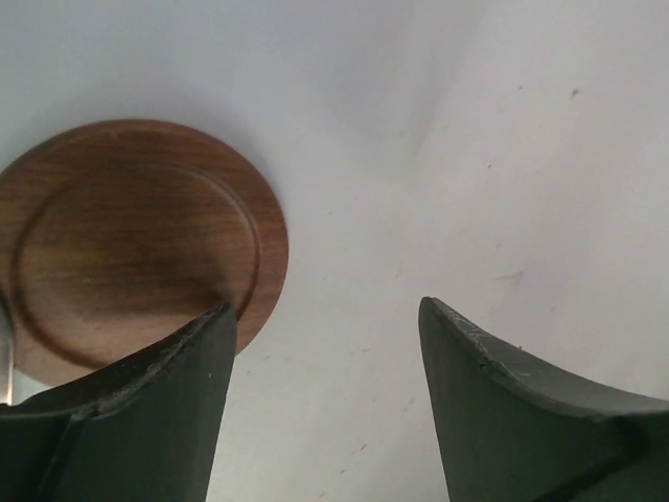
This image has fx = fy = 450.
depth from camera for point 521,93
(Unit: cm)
18.6cm.
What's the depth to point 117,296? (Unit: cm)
13.6cm.
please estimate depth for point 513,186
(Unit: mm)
206mm.
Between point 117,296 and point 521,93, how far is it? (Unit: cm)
17.1cm.
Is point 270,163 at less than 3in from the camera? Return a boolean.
False
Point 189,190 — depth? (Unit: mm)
135mm.
